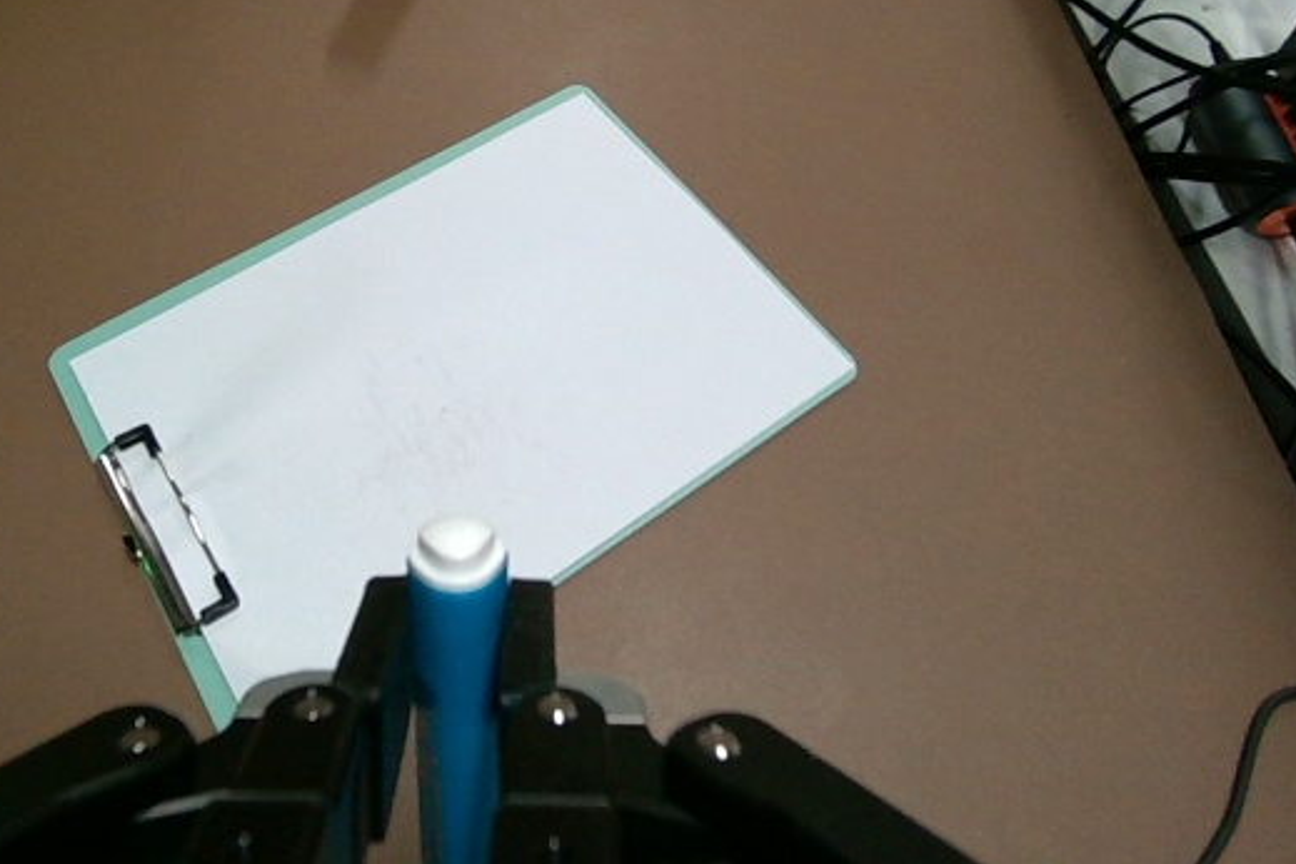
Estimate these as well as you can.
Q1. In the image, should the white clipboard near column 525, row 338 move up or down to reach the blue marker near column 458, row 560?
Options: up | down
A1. down

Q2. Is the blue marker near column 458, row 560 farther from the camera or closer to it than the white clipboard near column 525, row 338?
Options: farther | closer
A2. closer

